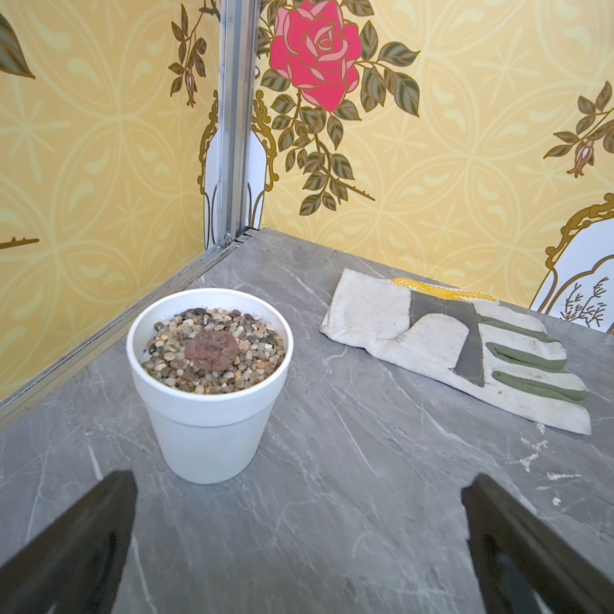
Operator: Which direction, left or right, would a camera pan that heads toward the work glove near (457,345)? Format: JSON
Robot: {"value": "right"}
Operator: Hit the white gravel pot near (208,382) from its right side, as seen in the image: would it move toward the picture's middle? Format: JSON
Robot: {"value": "no"}
